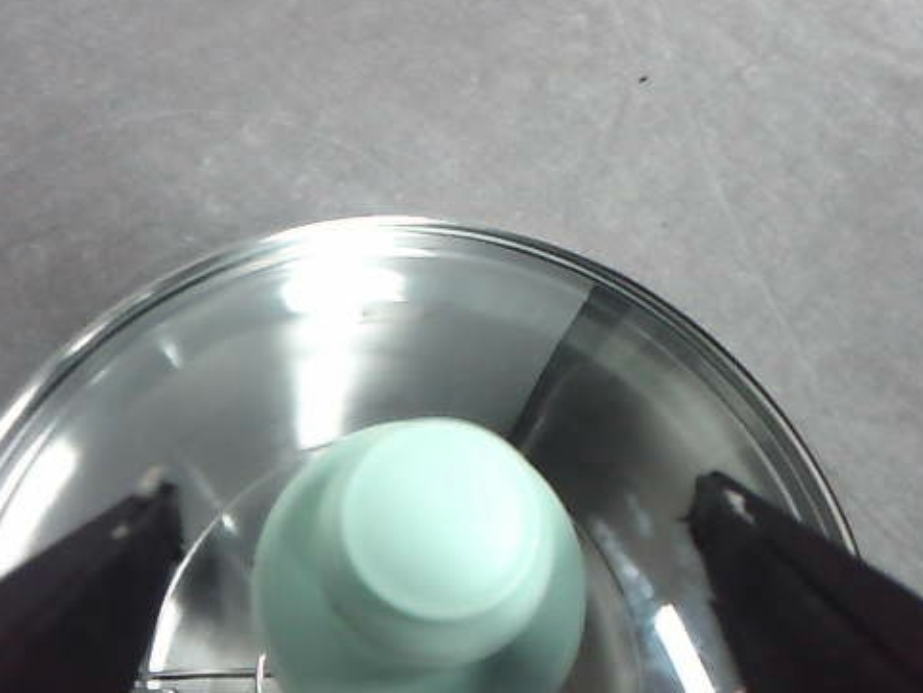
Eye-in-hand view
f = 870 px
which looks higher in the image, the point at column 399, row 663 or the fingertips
The fingertips
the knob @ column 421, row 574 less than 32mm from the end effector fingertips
Yes
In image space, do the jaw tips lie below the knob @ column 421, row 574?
No
